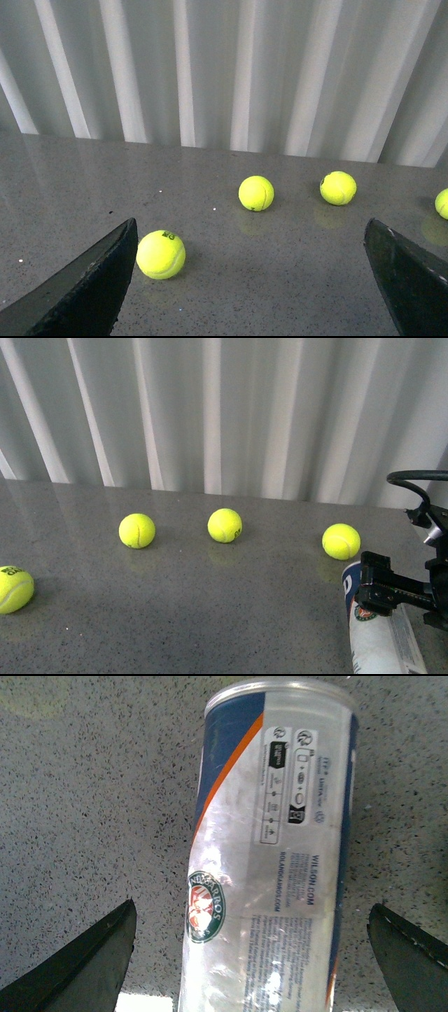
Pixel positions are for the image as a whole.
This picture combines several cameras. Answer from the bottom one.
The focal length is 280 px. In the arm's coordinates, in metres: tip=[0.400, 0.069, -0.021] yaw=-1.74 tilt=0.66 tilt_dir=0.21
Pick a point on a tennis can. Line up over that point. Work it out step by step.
Tennis can: pixel (280, 852)
Going straight down, the gripper lands at: (246, 909)
Offset right in the image ≈ 0.013 m
Offset up in the image ≈ 0.020 m
Image right, in the arm's axes = (cos(yaw), sin(yaw)) = (cos(-1.74), sin(-1.74)) = (-0.168, -0.986)
Image up, in the arm's axes = (-sin(yaw), cos(yaw)) = (0.986, -0.168)
Move = offset right × image right + offset up × image up = 0.013 × (-0.168, -0.986) + 0.020 × (0.986, -0.168) = (0.018, -0.016) m
New position = tip + move = (0.400, 0.069) + (0.018, -0.016) = (0.418, 0.053) m
Length of the move = √(0.018² + (-0.016)²) = 0.024 m
Lined up before moving (within 0.02 m)? 0.024 ≥ 0.02, so no
